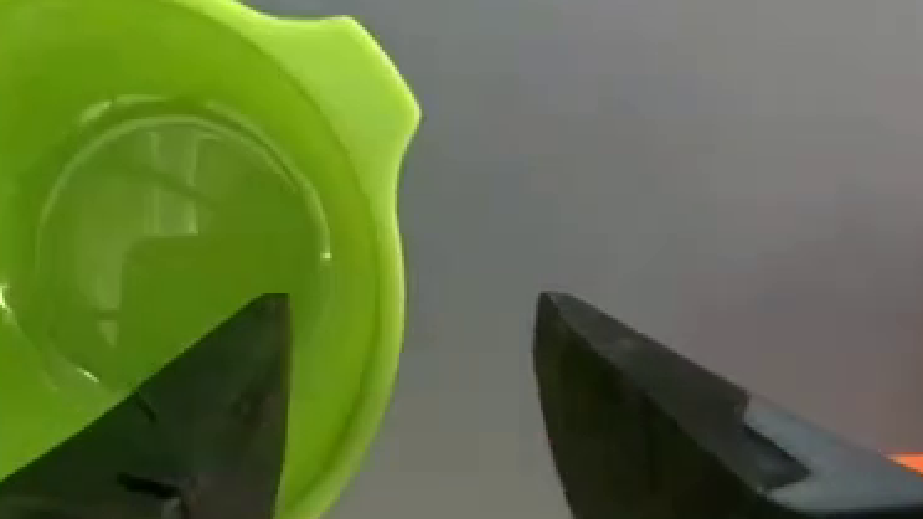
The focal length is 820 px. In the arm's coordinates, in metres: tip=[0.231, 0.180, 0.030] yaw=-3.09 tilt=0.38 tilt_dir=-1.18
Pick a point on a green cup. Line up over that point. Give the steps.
Green cup: pixel (93, 157)
Spot straight below the gripper: (443, 303)
Gap right in the picture ≈ -0.059 m
Gap up in the picture ≈ 0.026 m
Picture right, in the arm's axes = (cos(yaw), sin(yaw)) = (cos(-3.09), sin(-3.09)) = (-0.999, -0.052)
Picture up, in the arm's axes = (-sin(yaw), cos(yaw)) = (0.052, -0.999)
Move = gap right × picture right + gap up × picture up = -0.059 × (-0.999, -0.052) + 0.026 × (0.052, -0.999) = (0.060, -0.023) m
New position = tip + move = (0.231, 0.180) + (0.060, -0.023) = (0.291, 0.157) m
Distance to move = √(0.060² + (-0.023)²) = 0.064 m
Lined up already (within 0.02 m)? 0.064 ≥ 0.02, so no
